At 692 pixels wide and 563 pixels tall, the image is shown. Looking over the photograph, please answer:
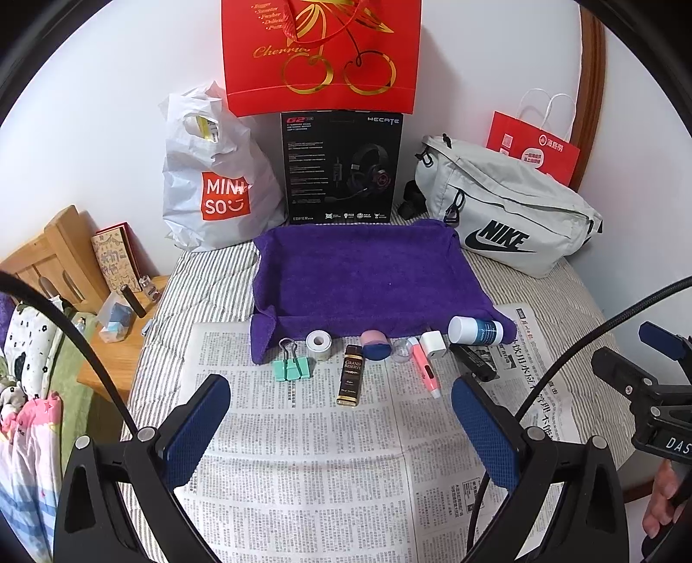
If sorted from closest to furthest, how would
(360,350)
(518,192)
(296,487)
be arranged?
(296,487), (360,350), (518,192)

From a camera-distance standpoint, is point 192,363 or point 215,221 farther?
point 215,221

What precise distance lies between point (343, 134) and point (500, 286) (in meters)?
0.387

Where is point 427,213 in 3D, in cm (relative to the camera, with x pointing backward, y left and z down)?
(-52.0, -18.2, -18.5)

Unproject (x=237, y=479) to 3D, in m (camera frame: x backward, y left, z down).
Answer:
(-0.221, 0.111, 0.189)

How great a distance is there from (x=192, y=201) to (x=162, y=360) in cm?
26.6

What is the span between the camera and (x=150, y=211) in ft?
1.773

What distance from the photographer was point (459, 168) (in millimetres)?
391

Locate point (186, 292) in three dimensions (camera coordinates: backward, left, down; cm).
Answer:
(-39.9, 26.6, -1.4)

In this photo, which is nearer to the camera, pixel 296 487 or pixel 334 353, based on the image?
pixel 296 487

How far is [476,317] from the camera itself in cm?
33.3

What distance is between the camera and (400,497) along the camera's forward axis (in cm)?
21.3

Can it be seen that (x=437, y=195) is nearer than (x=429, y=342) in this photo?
No

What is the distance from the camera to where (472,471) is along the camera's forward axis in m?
0.225

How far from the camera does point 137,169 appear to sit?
1.474 ft

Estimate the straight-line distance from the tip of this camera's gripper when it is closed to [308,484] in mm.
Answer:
182

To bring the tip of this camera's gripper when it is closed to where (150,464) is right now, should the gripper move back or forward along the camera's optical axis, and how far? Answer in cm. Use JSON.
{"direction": "back", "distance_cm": 8.1}

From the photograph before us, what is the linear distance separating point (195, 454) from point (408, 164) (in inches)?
24.24

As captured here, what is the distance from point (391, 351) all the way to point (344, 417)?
0.106m

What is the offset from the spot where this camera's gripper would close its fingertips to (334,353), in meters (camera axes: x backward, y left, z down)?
(-0.204, 0.009, 0.032)

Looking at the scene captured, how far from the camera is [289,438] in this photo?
256 mm

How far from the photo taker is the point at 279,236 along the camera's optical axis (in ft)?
1.481

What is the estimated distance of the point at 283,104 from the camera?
336mm

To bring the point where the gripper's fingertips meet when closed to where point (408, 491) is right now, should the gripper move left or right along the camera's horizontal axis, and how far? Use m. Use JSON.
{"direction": "right", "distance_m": 0.069}

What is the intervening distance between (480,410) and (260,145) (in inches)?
20.64

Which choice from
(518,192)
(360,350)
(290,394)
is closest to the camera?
(290,394)

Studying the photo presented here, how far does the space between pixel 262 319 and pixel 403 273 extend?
237 millimetres
